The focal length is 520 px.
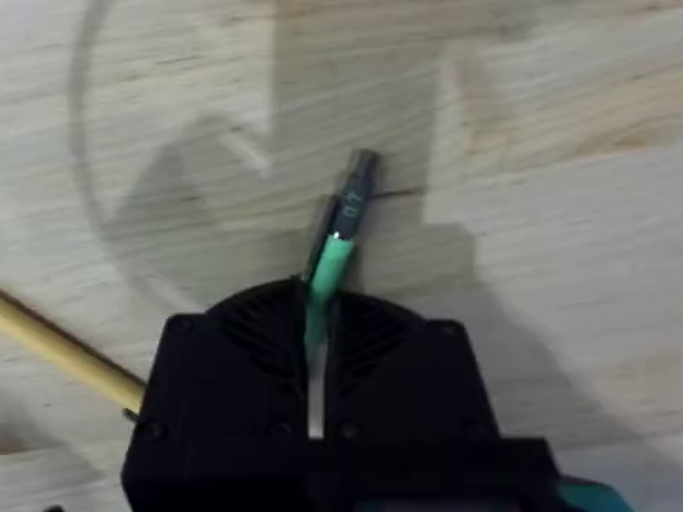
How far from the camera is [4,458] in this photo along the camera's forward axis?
0.226 meters

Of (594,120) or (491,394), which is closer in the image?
(594,120)

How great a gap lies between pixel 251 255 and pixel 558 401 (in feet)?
0.490

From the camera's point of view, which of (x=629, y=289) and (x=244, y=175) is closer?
(x=244, y=175)

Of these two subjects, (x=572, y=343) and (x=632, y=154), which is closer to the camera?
(x=632, y=154)

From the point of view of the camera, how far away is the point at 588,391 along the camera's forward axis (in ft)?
0.769

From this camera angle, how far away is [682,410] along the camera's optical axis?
0.242 metres

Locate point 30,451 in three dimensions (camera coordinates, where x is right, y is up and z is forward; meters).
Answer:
(-0.139, -0.088, 0.226)

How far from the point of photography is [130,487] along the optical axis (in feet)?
0.365

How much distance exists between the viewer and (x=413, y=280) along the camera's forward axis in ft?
0.684

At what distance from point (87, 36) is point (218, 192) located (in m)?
0.067

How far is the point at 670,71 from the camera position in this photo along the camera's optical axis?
0.612 ft

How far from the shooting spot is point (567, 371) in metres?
0.230

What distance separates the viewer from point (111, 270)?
0.648ft

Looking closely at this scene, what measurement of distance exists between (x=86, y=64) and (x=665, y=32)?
0.196 meters

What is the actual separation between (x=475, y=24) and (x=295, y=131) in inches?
2.76

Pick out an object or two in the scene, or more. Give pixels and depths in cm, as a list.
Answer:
- green pen (333, 270): 18.8 cm

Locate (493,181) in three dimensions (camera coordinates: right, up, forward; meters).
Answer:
(0.056, 0.028, 0.196)
